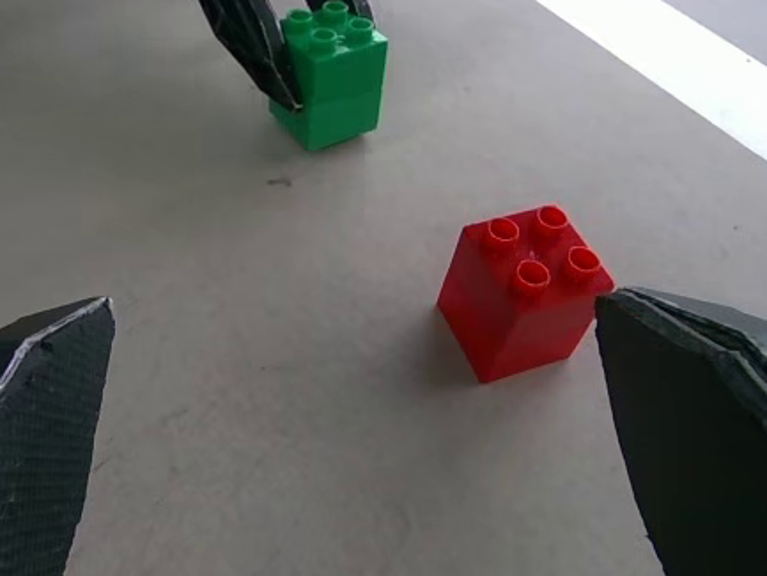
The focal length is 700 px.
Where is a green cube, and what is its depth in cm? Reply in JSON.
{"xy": [337, 48], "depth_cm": 23.8}
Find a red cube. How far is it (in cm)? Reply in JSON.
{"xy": [523, 284], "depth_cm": 17.6}
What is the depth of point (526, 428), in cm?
19.1
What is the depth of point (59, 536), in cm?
7.9
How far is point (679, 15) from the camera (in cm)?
33.9
